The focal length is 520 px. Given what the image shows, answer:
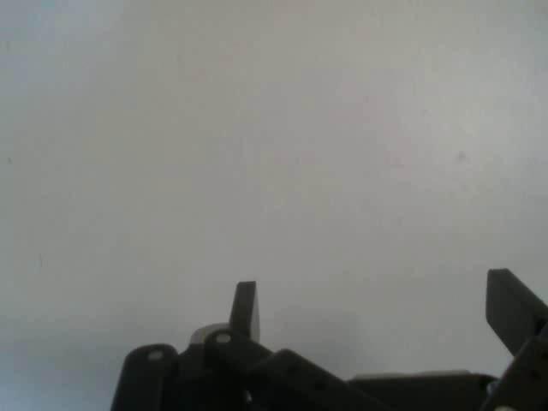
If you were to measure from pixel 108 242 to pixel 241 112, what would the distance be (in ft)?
0.364

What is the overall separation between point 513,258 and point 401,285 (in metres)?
0.067

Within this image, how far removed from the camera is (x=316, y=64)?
312mm

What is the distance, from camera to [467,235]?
30.5cm

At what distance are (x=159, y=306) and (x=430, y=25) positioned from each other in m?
0.232

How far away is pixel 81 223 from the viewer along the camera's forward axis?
1.018 feet

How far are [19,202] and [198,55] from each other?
0.454 feet

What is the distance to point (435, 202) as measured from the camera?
30.7 cm

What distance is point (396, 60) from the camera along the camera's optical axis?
0.311 metres

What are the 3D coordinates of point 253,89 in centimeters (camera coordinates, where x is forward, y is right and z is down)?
(31.2, -1.3, -7.0)

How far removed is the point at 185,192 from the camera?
0.310 metres

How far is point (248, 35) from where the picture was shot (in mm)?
313

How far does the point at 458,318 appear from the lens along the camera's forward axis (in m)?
0.304

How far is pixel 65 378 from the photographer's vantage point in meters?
0.307

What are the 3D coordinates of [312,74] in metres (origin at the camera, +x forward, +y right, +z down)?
(0.311, 0.023, -0.078)

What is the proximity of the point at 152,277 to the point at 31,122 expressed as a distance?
0.389ft

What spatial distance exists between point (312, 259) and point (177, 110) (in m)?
0.120

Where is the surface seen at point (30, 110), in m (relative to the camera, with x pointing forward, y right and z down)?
(0.313, -0.146, -0.056)
